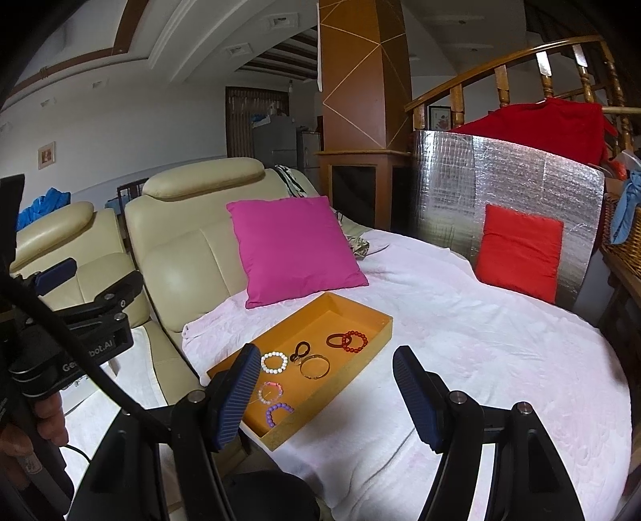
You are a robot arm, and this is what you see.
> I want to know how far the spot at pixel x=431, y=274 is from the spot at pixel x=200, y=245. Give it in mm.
788
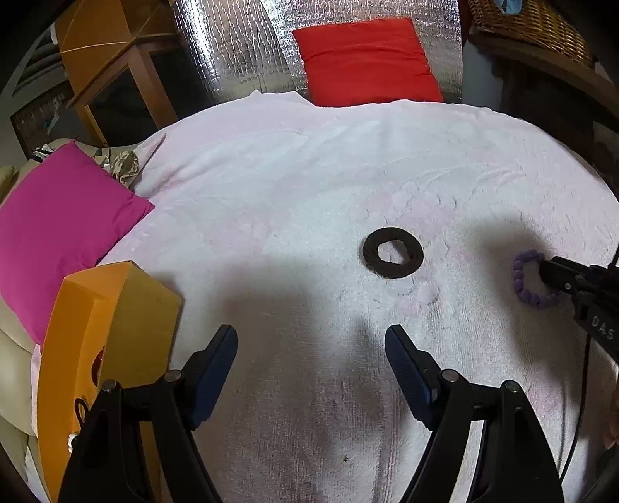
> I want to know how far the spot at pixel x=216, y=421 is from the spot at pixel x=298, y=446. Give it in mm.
58
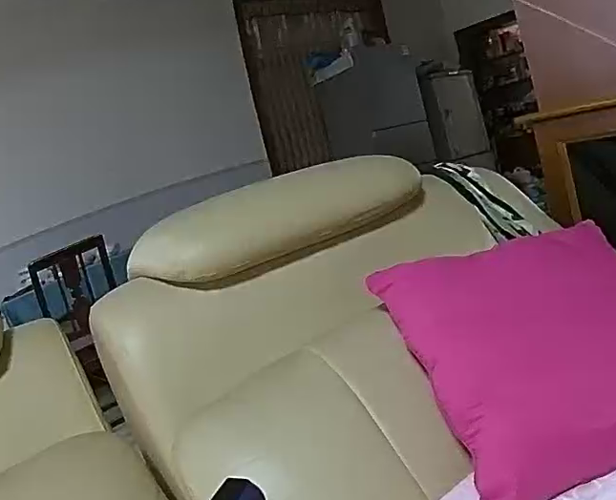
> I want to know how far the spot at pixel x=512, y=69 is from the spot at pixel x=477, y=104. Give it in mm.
487
